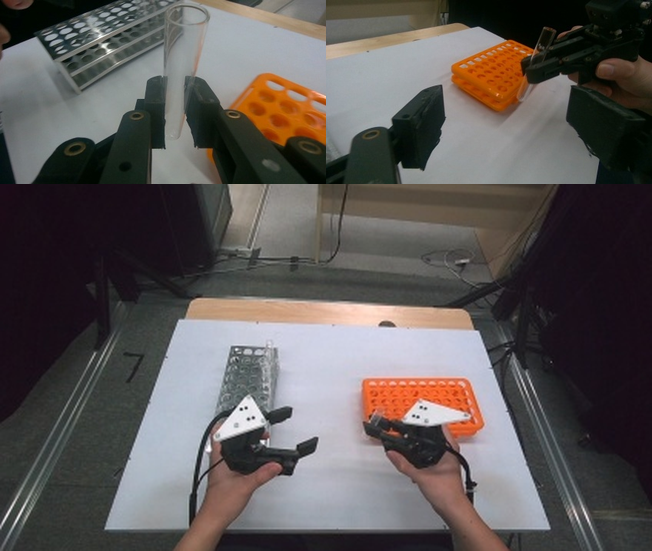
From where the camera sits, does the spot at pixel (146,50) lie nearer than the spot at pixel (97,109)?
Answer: no
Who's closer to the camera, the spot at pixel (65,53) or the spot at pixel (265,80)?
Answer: the spot at pixel (265,80)
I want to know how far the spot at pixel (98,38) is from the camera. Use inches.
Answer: 9.6 inches
